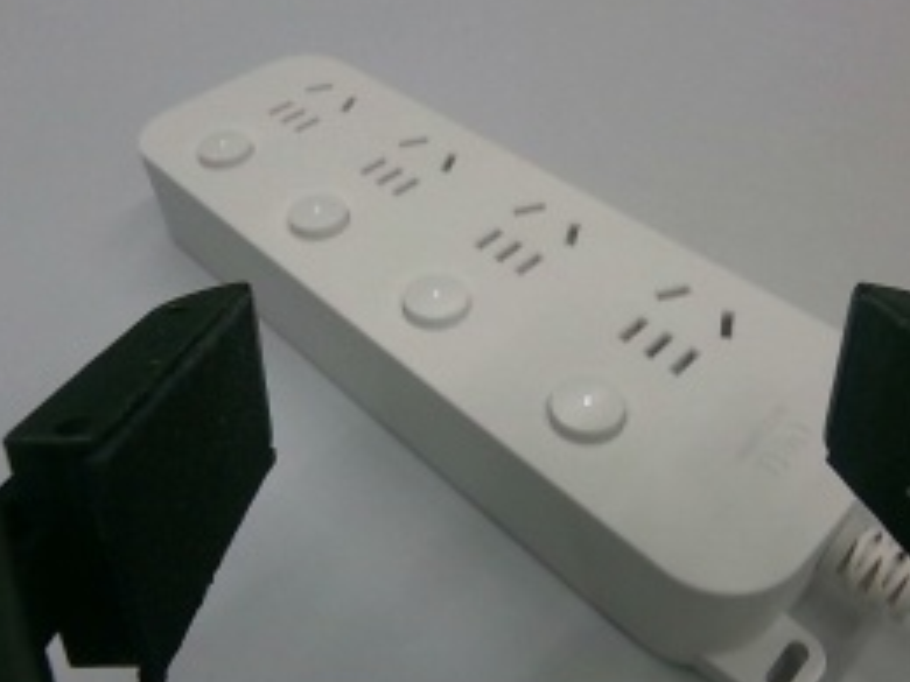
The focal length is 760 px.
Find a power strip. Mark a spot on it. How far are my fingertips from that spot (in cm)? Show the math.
Where the fingertips would meet: at (530, 331), depth ≈ 10.8 cm
Power strip: at (491, 313), depth ≈ 16.2 cm
Forward = object depth - fingertip depth = 16.2 - 10.8 = 5.4 cm
Right of the fingertips ≈ -0.6 cm
Down from the fingertips ≈ -0.6 cm
Distance = sqrt(forward^2 + right^2 + down^2) = sqrt(5.4^2 + (-0.6)^2 + (-0.6)^2) = 5.5 cm
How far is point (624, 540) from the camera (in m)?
0.128
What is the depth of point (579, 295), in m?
0.164
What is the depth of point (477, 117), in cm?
26.8
